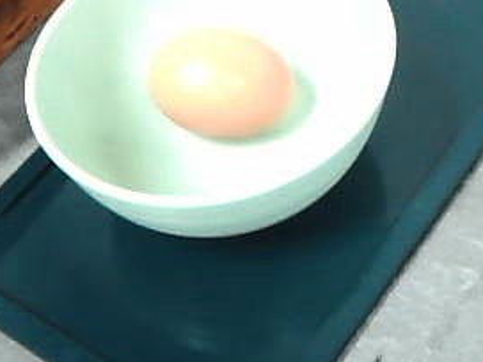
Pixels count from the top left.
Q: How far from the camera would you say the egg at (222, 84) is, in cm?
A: 31.0 centimeters
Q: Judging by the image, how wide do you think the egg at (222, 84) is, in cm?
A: 5.8 centimeters
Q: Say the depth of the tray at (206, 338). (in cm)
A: 29.9 centimeters
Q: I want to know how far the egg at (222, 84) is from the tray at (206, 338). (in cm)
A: 9.8 centimeters
